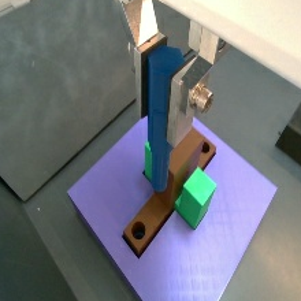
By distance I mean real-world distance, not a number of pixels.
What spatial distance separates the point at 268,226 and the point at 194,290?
0.582 ft

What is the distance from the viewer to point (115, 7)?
452 mm

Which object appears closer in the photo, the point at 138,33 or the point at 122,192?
the point at 138,33

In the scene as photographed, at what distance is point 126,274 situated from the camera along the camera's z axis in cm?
26.8

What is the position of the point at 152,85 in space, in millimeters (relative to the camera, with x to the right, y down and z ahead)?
(1, -30, 135)

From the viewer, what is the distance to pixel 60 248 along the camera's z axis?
33.4 centimetres

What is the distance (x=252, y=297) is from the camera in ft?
1.003

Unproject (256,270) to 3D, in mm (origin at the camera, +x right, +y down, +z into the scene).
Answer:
(163, 139, 324)

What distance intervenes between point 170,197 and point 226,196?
0.328 ft

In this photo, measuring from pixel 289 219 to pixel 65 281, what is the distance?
374 millimetres

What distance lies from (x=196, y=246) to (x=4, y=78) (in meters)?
0.355

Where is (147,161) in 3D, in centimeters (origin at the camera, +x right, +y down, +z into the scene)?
(-0.5, 1.1, 30.9)

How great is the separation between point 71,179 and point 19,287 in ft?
0.611

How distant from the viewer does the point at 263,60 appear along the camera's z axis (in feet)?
0.230

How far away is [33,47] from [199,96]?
0.354 meters

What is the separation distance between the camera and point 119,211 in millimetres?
308

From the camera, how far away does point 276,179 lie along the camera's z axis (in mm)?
400

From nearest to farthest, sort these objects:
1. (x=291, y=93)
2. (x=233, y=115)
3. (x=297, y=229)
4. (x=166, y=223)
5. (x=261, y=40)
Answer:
1. (x=261, y=40)
2. (x=166, y=223)
3. (x=297, y=229)
4. (x=233, y=115)
5. (x=291, y=93)

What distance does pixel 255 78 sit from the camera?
53.6 centimetres

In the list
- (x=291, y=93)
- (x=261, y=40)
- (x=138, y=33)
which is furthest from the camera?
(x=291, y=93)

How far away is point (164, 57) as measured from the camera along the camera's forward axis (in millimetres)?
134

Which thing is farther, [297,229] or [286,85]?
[286,85]
